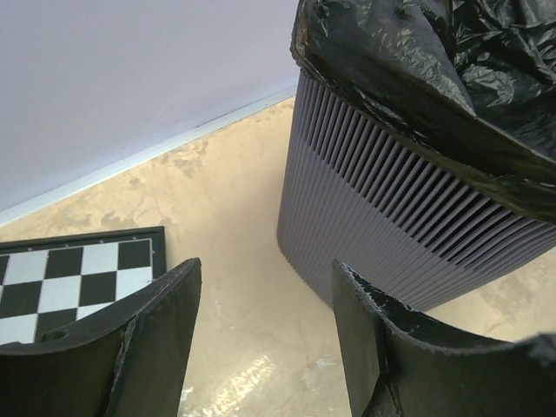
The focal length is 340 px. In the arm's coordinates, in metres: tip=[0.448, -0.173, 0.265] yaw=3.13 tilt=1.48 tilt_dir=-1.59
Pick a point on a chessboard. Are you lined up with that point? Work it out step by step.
Chessboard: at (58, 280)
Spot straight below the gripper: (244, 377)
Offset right in the picture ≈ -0.200 m
Offset up in the picture ≈ 0.083 m
Picture right, in the arm's axes = (cos(yaw), sin(yaw)) = (cos(3.13), sin(3.13)) = (-1.000, 0.012)
Picture up, in the arm's axes = (-sin(yaw), cos(yaw)) = (-0.012, -1.000)
Move = offset right × picture right + offset up × picture up = -0.200 × (-1.000, 0.012) + 0.083 × (-0.012, -1.000) = (0.199, -0.085) m
Target = tip + move = (0.448, -0.173) + (0.199, -0.085) = (0.647, -0.258) m
Distance to move = √(0.199² + (-0.085)²) = 0.216 m
Lined up (within 0.02 m)? 0.216 ≥ 0.02, so no
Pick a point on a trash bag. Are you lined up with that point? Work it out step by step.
Trash bag: at (408, 67)
Spot straight below the gripper: (244, 377)
Offset right in the picture ≈ 0.062 m
Offset up in the picture ≈ 0.084 m
Picture right, in the arm's axes = (cos(yaw), sin(yaw)) = (cos(3.13), sin(3.13)) = (-1.000, 0.012)
Picture up, in the arm's axes = (-sin(yaw), cos(yaw)) = (-0.012, -1.000)
Move = offset right × picture right + offset up × picture up = 0.062 × (-1.000, 0.012) + 0.084 × (-0.012, -1.000) = (-0.063, -0.083) m
Target = tip + move = (0.448, -0.173) + (-0.063, -0.083) = (0.385, -0.256) m
Distance to move = √((-0.063)² + (-0.083)²) = 0.104 m
Lined up (within 0.02 m)? 0.104 ≥ 0.02, so no
